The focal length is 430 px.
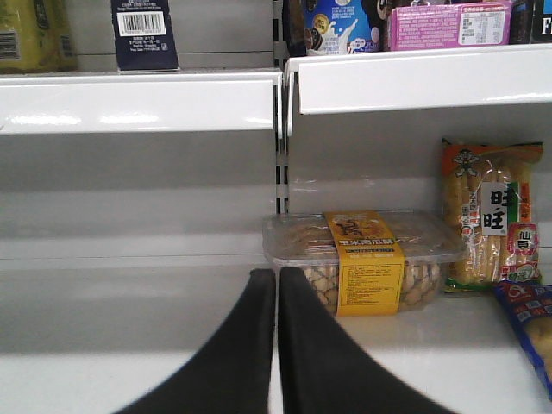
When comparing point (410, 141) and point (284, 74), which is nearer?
point (284, 74)

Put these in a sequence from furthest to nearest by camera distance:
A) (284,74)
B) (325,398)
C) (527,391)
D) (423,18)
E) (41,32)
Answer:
(41,32) → (527,391) → (423,18) → (284,74) → (325,398)

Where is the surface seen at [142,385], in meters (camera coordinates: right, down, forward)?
(-0.135, 0.191, 0.432)

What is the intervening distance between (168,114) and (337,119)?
1.199 feet

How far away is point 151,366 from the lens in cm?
45.6

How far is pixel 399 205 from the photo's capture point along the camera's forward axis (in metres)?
0.64

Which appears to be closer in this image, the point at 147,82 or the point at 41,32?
the point at 147,82

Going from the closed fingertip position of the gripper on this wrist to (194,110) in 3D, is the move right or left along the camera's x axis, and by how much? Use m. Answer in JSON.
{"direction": "left", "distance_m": 0.051}

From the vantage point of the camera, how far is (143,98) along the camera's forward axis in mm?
265

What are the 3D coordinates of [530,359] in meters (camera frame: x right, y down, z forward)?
(0.258, 0.165, 0.436)

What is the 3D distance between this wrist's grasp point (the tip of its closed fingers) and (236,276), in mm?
520

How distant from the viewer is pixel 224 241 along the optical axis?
0.66m

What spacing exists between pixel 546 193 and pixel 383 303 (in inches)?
12.43

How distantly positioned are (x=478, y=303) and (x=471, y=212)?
0.12 metres

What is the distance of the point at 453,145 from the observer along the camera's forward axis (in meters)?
0.59

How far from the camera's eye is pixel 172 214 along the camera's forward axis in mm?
642

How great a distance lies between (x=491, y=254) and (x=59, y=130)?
0.53 meters

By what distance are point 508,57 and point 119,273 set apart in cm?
58.4

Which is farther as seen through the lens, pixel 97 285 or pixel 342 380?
pixel 97 285

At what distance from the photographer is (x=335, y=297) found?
514 millimetres

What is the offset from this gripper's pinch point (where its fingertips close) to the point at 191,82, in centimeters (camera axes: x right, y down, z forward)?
(-5.2, -10.0, 13.9)

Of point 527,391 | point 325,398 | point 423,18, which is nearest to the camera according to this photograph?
point 325,398

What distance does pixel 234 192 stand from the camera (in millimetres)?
632

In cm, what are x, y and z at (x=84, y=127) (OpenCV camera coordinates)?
(-12.1, -4.4, 27.0)

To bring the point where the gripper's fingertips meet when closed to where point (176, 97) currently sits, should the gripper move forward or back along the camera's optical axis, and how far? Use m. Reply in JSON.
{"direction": "forward", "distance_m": 0.143}

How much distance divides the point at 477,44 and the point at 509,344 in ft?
1.09

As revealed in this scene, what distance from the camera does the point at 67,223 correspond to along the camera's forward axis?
64.7 centimetres
